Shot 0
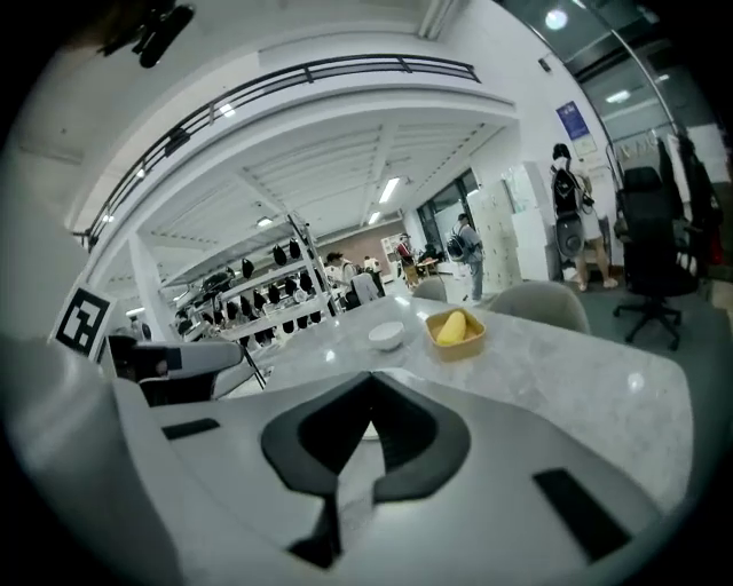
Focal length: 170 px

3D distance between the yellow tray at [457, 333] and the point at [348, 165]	10.1 ft
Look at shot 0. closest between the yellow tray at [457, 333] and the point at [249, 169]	the yellow tray at [457, 333]
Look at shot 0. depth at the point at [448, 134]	7.2 ft
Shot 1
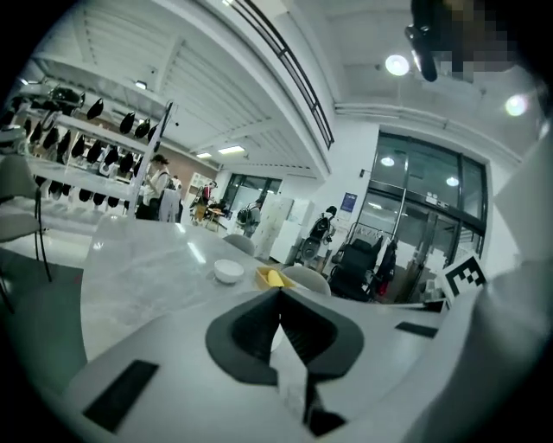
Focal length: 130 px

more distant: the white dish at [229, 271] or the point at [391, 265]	the point at [391, 265]
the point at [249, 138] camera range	9.5 ft
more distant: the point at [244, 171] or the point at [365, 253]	the point at [244, 171]
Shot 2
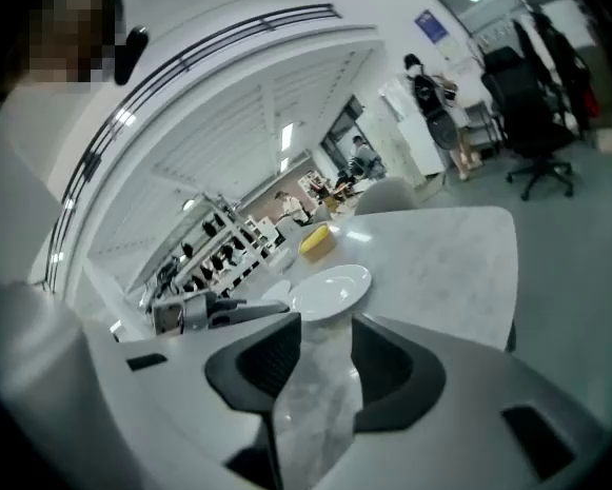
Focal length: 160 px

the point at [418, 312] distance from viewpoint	0.4 ft
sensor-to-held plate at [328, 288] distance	0.9 ft
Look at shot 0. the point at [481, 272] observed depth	8.5 ft
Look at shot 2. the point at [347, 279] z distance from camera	0.9 ft
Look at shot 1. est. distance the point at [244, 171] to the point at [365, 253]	16.3 ft
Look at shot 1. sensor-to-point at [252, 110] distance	6.1 ft
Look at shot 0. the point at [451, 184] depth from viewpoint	12.7 ft
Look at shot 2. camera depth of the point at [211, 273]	7.1 ft
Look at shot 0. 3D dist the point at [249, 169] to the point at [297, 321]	6.7 ft
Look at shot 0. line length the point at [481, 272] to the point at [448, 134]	8.0 ft
